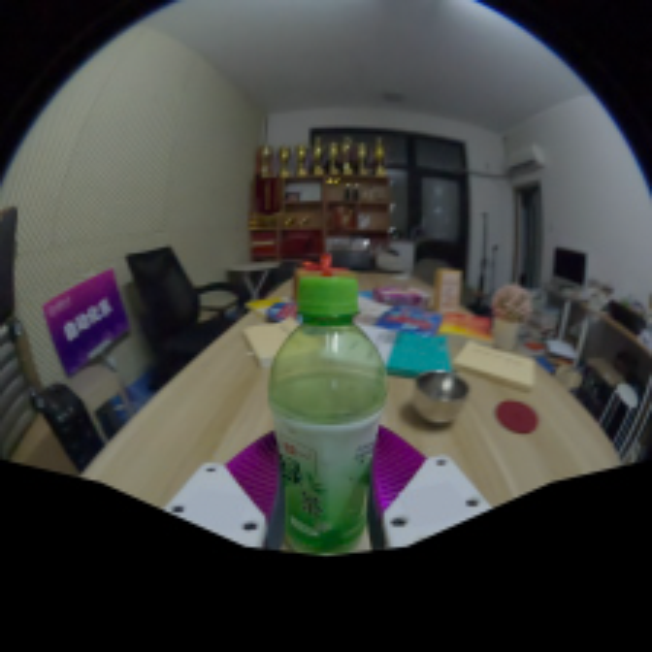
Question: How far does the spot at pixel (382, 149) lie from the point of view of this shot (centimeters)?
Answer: 265.0 cm

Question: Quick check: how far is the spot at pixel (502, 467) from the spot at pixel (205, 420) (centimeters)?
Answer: 40.9 cm

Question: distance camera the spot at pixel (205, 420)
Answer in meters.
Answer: 0.317 m

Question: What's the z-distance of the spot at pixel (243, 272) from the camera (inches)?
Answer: 100.5 in

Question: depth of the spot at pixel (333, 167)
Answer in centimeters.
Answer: 275.6 cm

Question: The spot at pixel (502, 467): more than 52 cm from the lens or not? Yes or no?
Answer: no

